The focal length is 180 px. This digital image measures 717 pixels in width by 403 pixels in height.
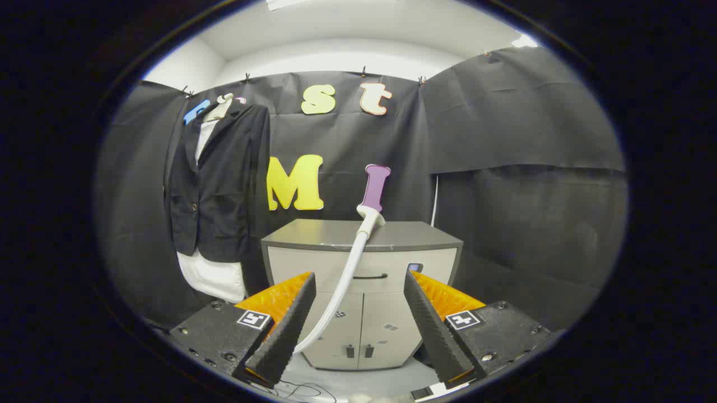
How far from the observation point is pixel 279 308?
8.2 centimetres

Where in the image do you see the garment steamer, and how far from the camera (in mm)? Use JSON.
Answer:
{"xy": [374, 190], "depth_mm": 925}

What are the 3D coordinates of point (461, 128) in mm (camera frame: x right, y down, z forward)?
(431, -381, 640)

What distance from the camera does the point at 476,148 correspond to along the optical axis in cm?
59.1

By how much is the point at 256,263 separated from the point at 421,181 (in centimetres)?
83.8

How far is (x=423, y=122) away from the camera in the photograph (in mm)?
854

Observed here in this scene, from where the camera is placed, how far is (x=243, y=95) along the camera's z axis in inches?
28.33

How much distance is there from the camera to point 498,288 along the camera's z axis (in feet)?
1.567

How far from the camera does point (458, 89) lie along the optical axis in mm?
591

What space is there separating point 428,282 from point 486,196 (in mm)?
643

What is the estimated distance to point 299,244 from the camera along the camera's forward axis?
394 millimetres

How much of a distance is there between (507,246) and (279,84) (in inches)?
57.56

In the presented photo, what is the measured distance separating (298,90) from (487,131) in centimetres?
97.8

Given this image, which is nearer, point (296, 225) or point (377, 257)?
point (377, 257)

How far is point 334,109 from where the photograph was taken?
2.714 ft

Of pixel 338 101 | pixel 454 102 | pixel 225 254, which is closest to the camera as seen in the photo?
pixel 225 254

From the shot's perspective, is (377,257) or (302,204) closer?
(377,257)

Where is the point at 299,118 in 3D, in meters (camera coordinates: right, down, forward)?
(-0.337, -0.515, 0.802)
